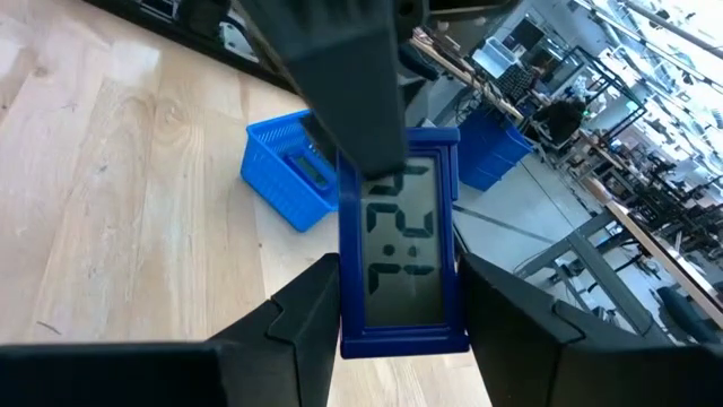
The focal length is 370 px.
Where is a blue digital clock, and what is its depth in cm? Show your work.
Position in the image: (402, 244)
Opposite edges: (338, 245), (454, 239)
Size in pixels = √((454 − 338)² + (245 − 239)²) = 116 px
Real size ≈ 3.1 cm
Depth = focal length × real size ÷ size in pixels = 370 × 3.1 ÷ 116 = 9.9 cm
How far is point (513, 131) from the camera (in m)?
3.198
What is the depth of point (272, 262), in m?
0.320
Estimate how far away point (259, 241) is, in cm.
32.6
